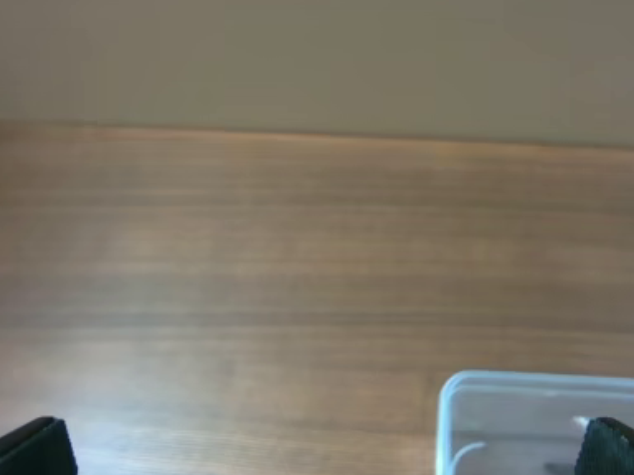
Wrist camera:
Does the camera see the spot at <139, 50> from a shorter distance than the spot at <118, 437>?
no
Now determine: the spot at <263, 134> or the spot at <474, 38>, which is farther from the camera?
the spot at <263, 134>
I'm trying to figure out if the spot at <342, 460> or the spot at <481, 58> is closer to the camera. Which?
the spot at <342, 460>
distance from camera to the spot at <27, 73>?
608 mm
Work out how far the spot at <481, 58> is from the spot at <139, 50>.
350 mm
